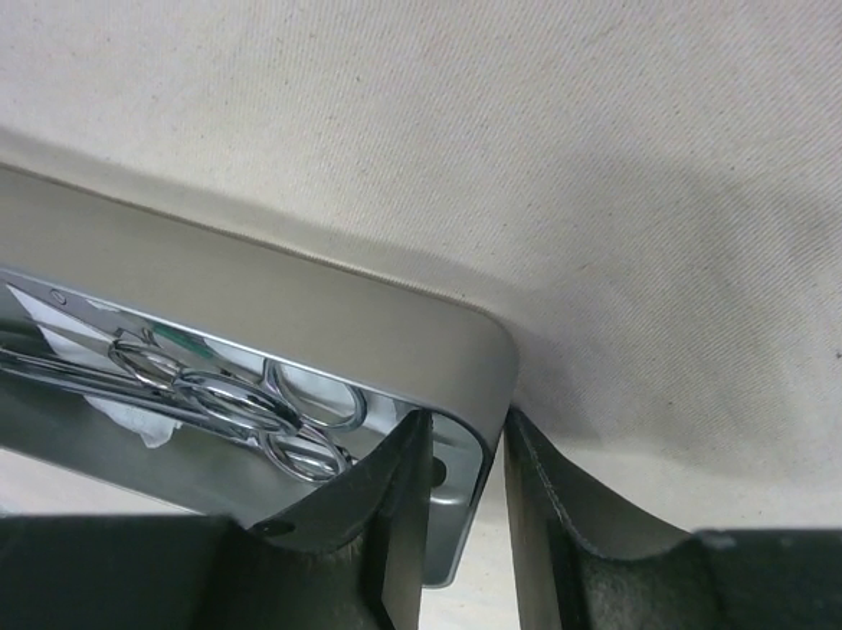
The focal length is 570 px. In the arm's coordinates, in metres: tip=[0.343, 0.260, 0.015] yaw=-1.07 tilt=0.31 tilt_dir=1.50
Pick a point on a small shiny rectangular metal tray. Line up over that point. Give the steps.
Small shiny rectangular metal tray: at (88, 258)
Spot straight below the gripper: (466, 422)
Offset right in the picture ≈ -0.078 m
Offset up in the picture ≈ 0.049 m
Picture right, in the arm's axes = (cos(yaw), sin(yaw)) = (cos(-1.07), sin(-1.07)) = (0.480, -0.877)
Picture up, in the arm's axes = (-sin(yaw), cos(yaw)) = (0.877, 0.480)
Move = offset right × picture right + offset up × picture up = -0.078 × (0.480, -0.877) + 0.049 × (0.877, 0.480) = (0.006, 0.092) m
New position = tip + move = (0.343, 0.260) + (0.006, 0.092) = (0.349, 0.352) m
Distance to move = √(0.006² + 0.092²) = 0.092 m
Lined up to begin with (within 0.02 m)? 0.092 ≥ 0.02, so no
